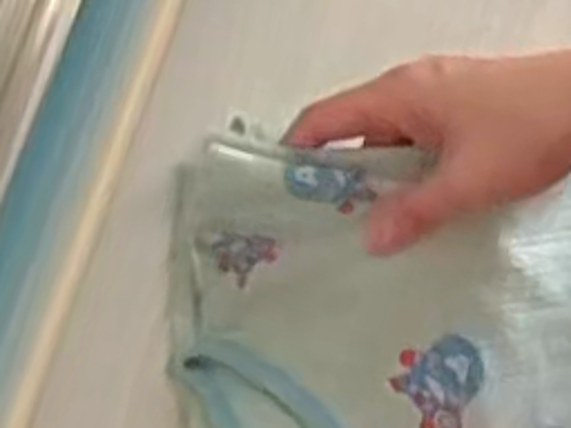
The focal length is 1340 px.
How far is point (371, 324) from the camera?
0.56 m

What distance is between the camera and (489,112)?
0.49m

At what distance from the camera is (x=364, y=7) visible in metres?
0.66

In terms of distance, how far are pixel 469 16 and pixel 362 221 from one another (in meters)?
0.17

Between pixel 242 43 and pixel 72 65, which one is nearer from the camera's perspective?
pixel 242 43

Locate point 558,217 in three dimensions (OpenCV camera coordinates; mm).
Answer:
(114, 2, 556)

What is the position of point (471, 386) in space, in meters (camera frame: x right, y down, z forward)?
(0.076, 0.071, 0.547)

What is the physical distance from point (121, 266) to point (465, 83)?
0.20 metres

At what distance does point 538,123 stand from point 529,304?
10.1 centimetres

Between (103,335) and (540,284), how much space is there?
0.20m

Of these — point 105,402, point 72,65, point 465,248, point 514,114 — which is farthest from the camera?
point 72,65

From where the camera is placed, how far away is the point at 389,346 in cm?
56.5

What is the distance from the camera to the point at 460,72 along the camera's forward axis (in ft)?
1.64

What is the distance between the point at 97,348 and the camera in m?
0.62

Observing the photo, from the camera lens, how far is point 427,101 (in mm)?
501

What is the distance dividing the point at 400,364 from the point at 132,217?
148 millimetres

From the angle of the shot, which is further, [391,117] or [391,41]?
[391,41]

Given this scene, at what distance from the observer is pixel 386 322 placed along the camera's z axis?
0.56 m

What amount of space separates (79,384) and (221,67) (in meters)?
0.16

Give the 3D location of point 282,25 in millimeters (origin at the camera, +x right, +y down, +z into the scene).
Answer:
(-2, -91, 652)

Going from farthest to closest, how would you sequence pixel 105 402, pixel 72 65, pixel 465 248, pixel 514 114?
pixel 72 65 → pixel 105 402 → pixel 465 248 → pixel 514 114

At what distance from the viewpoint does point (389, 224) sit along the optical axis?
0.53 metres

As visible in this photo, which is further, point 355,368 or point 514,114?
point 355,368
